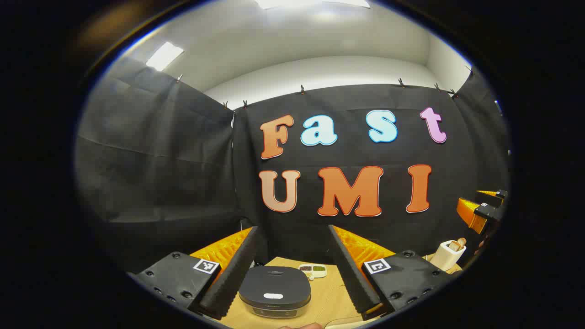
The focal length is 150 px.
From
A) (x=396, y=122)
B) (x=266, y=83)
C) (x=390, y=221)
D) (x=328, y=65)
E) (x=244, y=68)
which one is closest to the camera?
(x=390, y=221)

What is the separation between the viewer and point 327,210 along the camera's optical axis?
778 millimetres

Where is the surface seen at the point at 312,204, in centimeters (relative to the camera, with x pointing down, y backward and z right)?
(26.0, -82.5, 11.6)

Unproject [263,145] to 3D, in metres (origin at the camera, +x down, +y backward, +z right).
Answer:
(-0.177, -1.082, -0.225)

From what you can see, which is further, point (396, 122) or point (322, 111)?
point (322, 111)

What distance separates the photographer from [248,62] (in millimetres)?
1574

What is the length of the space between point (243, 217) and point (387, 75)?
6.716 feet

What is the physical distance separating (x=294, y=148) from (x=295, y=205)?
422 mm

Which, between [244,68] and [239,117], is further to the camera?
[244,68]

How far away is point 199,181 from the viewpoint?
31.68 inches

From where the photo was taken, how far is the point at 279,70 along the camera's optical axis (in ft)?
4.864

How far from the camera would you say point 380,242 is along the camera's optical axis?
601 millimetres

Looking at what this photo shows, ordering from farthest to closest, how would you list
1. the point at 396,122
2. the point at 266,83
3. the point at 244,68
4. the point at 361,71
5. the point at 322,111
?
1. the point at 244,68
2. the point at 266,83
3. the point at 361,71
4. the point at 322,111
5. the point at 396,122

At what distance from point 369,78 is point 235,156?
5.017 feet

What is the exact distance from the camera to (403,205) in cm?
60.0

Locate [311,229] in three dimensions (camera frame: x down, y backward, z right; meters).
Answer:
(0.438, -0.796, 0.116)

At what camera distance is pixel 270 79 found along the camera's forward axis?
4.858ft

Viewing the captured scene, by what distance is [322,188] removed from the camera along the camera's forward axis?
2.673 ft

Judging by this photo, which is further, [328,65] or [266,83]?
[266,83]

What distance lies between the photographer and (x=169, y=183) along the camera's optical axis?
591 mm

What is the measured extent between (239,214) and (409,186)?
1.211 metres

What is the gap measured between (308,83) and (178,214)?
1.638 metres

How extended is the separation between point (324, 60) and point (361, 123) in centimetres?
127.5
